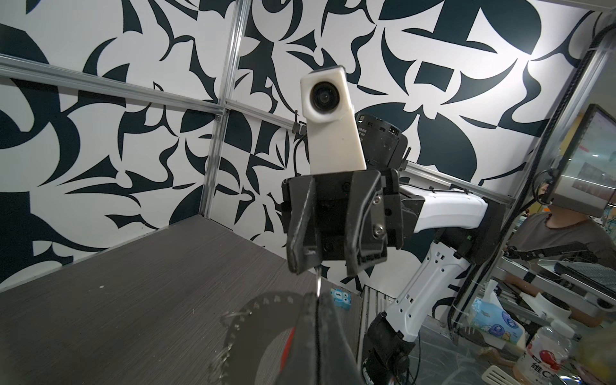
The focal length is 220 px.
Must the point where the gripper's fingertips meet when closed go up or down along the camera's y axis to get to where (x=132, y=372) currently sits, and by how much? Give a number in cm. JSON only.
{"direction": "down", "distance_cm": 25.7}

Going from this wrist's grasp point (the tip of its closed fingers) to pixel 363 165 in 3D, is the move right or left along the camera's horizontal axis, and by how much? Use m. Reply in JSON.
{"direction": "right", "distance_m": 0.042}

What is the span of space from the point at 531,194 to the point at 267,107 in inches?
33.82

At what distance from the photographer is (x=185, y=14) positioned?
2.004ft

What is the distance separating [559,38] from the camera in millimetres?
558

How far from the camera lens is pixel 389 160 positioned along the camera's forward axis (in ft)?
0.824

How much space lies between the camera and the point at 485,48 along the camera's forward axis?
0.603 metres

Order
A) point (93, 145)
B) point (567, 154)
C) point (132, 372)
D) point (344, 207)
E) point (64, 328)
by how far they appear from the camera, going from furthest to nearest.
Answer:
1. point (93, 145)
2. point (567, 154)
3. point (64, 328)
4. point (132, 372)
5. point (344, 207)

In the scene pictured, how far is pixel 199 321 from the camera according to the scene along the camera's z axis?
493 mm

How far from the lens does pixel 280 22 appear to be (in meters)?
0.751

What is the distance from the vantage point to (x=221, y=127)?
2.824ft

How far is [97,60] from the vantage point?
47.1 cm

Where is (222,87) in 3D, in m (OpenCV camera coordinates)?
(-0.356, -0.344, 0.818)

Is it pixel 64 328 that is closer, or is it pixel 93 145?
pixel 64 328

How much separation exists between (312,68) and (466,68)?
468mm

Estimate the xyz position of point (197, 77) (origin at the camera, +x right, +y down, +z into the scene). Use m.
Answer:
(-0.395, -0.333, 0.715)

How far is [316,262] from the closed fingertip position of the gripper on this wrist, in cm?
6.7

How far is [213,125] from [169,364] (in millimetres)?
710

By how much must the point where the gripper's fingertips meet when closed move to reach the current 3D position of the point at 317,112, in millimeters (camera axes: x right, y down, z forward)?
(2, -100, 63)

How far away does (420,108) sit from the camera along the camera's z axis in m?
0.671

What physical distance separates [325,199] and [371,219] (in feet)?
0.130

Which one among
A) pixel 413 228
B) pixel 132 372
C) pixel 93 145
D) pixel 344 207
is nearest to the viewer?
pixel 344 207

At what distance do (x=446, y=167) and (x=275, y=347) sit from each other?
666 mm

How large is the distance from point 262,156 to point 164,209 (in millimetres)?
385

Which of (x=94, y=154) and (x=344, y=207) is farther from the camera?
(x=94, y=154)

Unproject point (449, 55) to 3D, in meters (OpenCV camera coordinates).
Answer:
(0.389, -0.353, 0.629)

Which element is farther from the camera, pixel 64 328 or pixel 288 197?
pixel 64 328
